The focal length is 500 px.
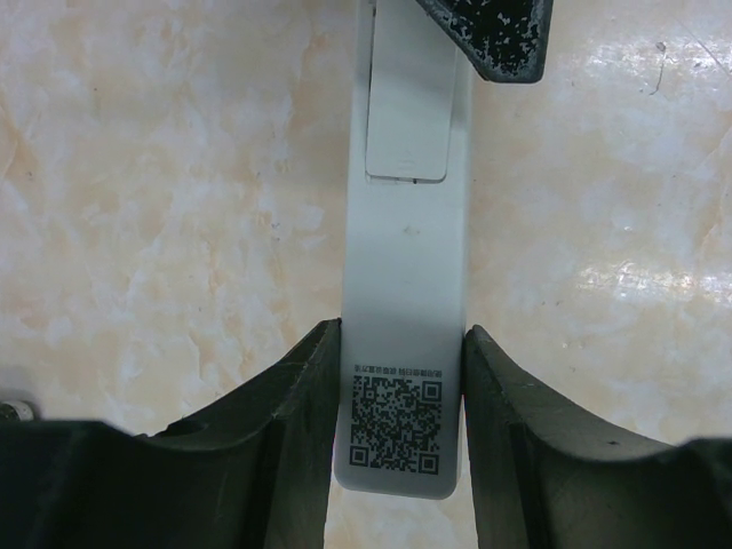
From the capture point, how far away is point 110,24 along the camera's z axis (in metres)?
0.288

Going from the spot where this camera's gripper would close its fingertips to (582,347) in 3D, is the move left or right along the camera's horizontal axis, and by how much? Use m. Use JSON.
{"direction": "right", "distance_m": 0.087}

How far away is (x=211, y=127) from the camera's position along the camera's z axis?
27.1 cm

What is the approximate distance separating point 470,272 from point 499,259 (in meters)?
0.015

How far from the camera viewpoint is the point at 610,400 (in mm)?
213

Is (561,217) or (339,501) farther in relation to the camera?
(339,501)

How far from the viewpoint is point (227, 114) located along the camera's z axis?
0.267m

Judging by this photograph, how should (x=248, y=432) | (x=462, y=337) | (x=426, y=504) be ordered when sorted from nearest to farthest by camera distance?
(x=248, y=432)
(x=462, y=337)
(x=426, y=504)

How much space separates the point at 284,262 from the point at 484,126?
122mm

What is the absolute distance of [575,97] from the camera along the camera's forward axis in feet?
0.681

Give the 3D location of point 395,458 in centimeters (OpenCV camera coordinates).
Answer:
(0.8, 5.1, 13.6)

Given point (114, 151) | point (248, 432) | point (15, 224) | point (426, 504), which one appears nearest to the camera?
point (248, 432)

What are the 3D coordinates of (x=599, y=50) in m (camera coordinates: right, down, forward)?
(0.100, -0.095, 0.203)

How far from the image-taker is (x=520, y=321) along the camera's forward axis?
0.734 ft

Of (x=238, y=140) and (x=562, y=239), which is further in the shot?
(x=238, y=140)

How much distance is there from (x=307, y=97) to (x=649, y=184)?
0.165 metres

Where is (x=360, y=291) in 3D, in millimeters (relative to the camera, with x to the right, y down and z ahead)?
(-1, 5, 140)

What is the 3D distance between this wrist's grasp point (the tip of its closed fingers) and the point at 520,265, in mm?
98

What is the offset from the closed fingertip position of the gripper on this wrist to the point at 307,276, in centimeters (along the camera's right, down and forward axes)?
(-4.0, -1.8, 11.0)

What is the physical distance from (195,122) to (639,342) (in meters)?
0.249

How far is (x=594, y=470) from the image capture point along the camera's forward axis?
0.043 m

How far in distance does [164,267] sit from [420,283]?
0.201m

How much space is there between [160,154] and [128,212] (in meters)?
0.040

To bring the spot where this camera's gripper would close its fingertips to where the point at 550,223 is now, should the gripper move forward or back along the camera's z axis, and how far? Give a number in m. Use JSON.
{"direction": "forward", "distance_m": 0.067}

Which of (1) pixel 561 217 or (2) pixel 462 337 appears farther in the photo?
(1) pixel 561 217

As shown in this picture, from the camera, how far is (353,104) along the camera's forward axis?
5.54 inches

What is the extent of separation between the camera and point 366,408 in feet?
0.452
